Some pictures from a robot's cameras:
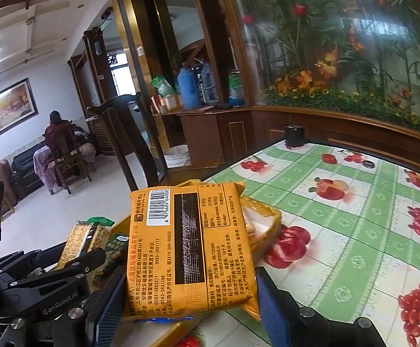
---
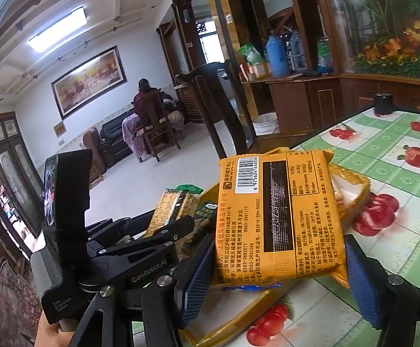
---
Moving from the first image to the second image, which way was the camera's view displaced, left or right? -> left
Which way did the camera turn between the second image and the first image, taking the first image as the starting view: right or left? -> left
